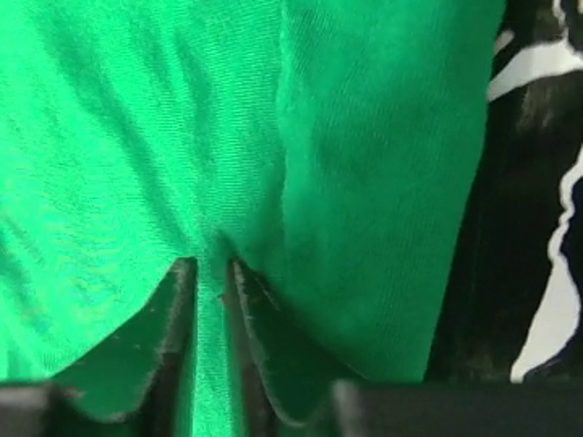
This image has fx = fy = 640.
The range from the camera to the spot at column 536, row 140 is 10 cm.
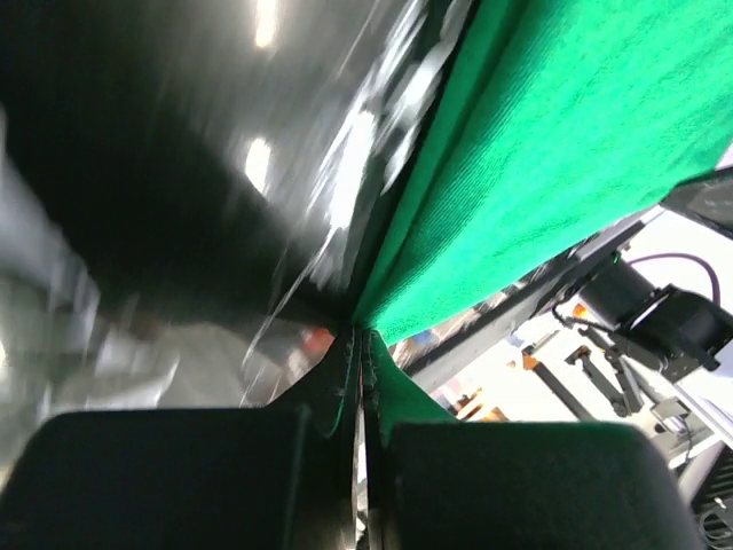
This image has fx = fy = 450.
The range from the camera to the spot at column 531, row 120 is 11 cm.
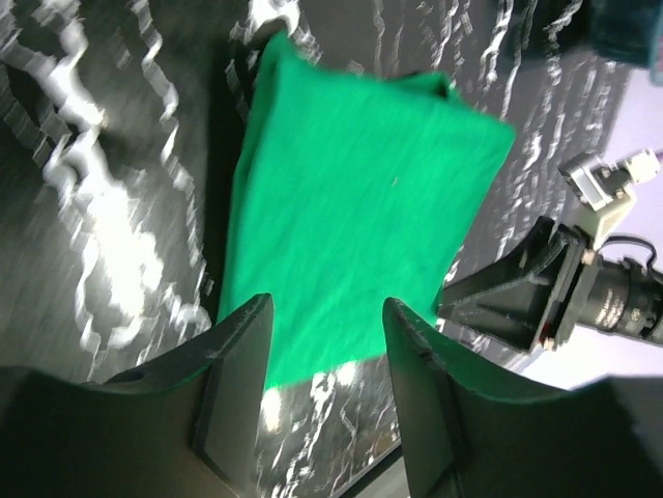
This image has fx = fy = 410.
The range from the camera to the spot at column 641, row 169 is 29 cm.
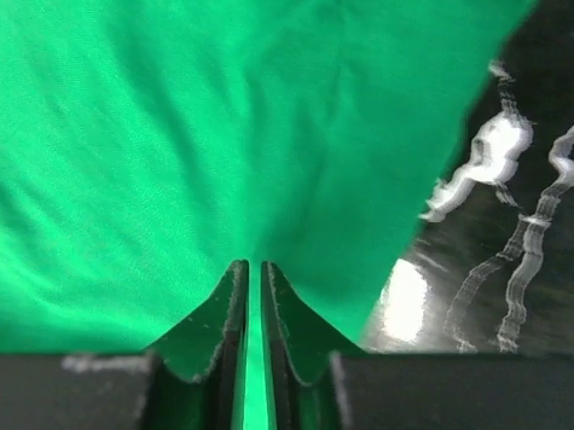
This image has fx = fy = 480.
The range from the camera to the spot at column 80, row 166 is 17 cm.
